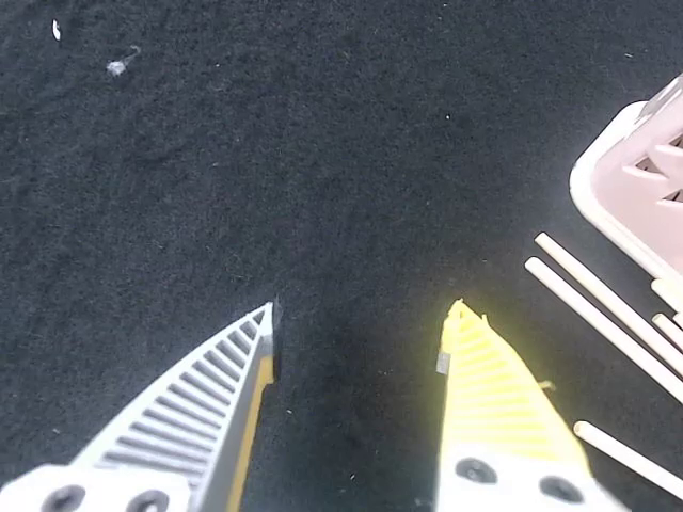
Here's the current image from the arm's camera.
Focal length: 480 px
> What's the range from the camera to pixel (304, 166)?
[a] 10 cm
[b] 19 cm
[c] 5 cm
[b] 19 cm
> Based on this photo, what's the distance between pixel (304, 166) and pixel (174, 268)?
[a] 11 cm
[b] 6 cm
[c] 4 cm
[b] 6 cm
> In this picture, how far from the camera is pixel (174, 268)?
[a] 17 cm
[b] 5 cm
[c] 9 cm
[a] 17 cm
> Pixel (637, 467) is how far from the camera?
[a] 30 cm
[b] 17 cm
[b] 17 cm
